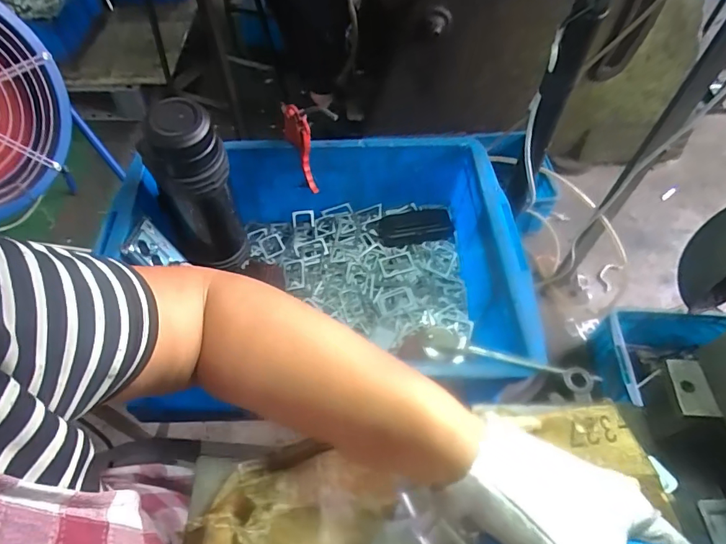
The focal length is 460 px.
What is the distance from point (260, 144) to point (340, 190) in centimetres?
14.5

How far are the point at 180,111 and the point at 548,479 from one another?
45.7 cm

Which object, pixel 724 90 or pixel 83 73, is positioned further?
pixel 724 90

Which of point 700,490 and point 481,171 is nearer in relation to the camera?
point 700,490

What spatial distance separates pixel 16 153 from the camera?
0.831m

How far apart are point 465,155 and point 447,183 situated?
59 millimetres

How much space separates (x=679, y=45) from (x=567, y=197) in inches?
19.73

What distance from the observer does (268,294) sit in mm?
313

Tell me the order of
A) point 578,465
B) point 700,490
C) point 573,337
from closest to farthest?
1. point 578,465
2. point 700,490
3. point 573,337

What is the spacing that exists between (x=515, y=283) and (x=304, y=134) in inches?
12.56

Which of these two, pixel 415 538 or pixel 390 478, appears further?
pixel 390 478

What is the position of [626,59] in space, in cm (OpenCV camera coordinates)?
(75.9, -61.9, 143.1)

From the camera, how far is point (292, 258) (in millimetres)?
701

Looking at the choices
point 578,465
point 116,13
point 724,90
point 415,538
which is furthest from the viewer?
point 724,90

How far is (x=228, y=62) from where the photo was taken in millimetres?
1640

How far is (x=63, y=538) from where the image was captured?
0.189 m

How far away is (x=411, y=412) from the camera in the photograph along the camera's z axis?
0.828 ft

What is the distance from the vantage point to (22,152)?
835mm

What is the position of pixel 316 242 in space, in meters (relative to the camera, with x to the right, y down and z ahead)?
(-0.073, -0.045, 0.709)

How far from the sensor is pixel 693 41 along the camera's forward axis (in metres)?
1.424

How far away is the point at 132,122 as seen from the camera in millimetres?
1542

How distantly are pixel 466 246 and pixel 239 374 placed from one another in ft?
1.557

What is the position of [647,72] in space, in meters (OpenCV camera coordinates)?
(0.836, -0.591, 1.464)
